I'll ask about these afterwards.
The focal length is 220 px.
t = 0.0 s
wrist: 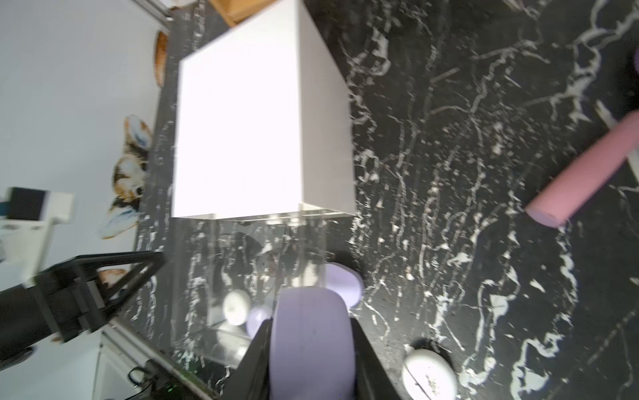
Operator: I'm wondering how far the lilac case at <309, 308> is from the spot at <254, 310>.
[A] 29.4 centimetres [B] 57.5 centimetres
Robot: A
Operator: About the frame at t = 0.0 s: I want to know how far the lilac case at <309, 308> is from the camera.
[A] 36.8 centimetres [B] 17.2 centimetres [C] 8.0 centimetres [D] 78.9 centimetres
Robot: C
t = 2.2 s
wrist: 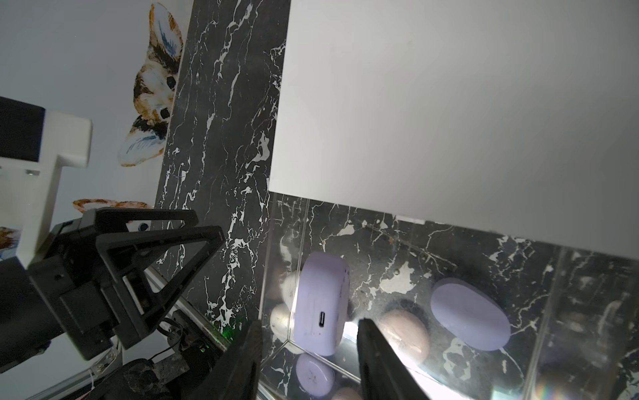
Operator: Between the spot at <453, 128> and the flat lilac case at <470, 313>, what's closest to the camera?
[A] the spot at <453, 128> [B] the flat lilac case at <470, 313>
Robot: A
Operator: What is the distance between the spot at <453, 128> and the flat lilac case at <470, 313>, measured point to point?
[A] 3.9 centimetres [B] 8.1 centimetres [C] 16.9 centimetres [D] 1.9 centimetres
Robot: C
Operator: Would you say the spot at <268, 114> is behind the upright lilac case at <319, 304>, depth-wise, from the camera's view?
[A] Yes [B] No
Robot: A
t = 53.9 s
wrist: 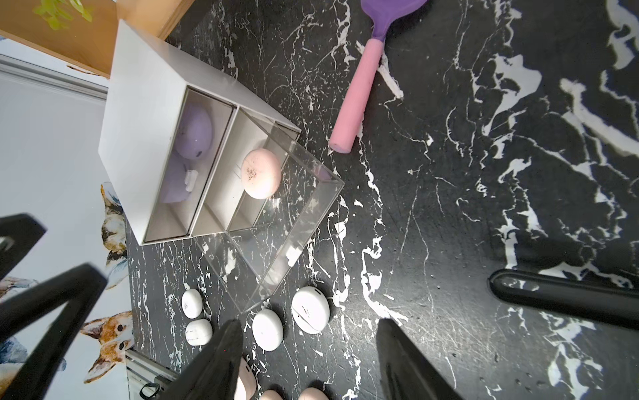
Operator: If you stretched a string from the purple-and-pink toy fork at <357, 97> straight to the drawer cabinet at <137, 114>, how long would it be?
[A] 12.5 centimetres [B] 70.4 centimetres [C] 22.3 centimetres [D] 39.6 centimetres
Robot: C
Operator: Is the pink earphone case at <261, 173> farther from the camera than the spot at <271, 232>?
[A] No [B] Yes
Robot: A
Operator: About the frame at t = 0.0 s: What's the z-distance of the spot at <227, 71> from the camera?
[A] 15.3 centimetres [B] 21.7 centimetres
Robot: B
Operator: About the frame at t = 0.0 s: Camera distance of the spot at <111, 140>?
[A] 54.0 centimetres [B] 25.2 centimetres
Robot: A
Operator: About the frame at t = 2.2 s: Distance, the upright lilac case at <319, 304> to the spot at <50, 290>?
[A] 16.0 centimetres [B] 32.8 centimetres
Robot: A
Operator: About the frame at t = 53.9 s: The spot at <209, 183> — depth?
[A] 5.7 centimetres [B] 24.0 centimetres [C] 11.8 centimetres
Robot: B
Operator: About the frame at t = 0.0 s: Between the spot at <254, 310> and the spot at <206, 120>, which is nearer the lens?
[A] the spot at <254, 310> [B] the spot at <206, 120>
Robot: B
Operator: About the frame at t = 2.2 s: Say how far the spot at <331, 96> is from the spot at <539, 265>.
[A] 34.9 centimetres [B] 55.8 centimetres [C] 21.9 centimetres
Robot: C
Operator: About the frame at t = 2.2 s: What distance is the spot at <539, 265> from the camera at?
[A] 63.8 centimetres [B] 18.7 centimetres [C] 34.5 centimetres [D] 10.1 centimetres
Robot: B
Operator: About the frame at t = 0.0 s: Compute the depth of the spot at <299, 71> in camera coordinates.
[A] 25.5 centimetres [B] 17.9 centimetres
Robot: B
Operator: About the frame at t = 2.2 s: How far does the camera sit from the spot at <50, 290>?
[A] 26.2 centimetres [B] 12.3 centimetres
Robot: B
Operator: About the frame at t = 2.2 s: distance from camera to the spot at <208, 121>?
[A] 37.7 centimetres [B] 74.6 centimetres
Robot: A
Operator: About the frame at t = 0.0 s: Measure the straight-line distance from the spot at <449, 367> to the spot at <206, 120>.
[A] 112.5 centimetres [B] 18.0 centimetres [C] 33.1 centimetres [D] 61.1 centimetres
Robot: C
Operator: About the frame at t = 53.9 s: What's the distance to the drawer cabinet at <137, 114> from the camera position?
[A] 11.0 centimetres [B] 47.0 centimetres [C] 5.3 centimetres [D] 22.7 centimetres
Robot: D
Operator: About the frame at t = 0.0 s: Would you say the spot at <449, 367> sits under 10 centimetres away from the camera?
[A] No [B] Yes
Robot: A
